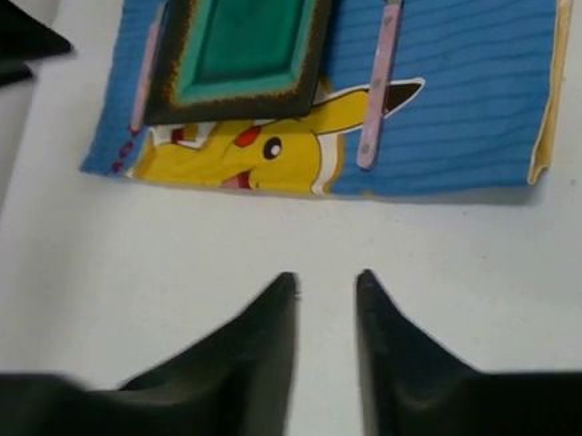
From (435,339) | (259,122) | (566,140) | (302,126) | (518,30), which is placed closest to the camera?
(435,339)

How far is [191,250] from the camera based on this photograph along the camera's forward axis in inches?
17.83

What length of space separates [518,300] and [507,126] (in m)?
0.093

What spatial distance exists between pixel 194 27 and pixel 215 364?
0.466 meters

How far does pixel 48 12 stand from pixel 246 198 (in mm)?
555

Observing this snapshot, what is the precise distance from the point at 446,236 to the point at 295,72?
6.83 inches

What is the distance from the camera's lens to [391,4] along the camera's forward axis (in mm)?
354

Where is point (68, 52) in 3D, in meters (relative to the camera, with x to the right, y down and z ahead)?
(-0.186, -0.139, 0.460)

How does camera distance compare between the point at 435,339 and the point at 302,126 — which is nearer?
the point at 435,339

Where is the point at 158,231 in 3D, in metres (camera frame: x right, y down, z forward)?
(-0.119, 0.012, 0.492)

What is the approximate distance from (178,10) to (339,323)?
13.63 inches

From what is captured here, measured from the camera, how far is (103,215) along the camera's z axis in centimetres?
56.3

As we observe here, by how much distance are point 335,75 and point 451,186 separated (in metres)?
0.139

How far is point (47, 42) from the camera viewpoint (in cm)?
44.0

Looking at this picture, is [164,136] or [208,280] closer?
[208,280]

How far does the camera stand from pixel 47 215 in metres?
0.652

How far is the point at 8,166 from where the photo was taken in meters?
0.773

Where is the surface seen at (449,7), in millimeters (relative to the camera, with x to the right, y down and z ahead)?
(100, -133, 323)

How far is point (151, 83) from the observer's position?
507 mm

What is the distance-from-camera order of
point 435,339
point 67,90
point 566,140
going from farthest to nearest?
point 67,90, point 566,140, point 435,339

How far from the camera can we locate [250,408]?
0.100 metres

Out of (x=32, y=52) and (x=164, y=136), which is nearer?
(x=32, y=52)

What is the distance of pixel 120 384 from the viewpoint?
0.075 meters
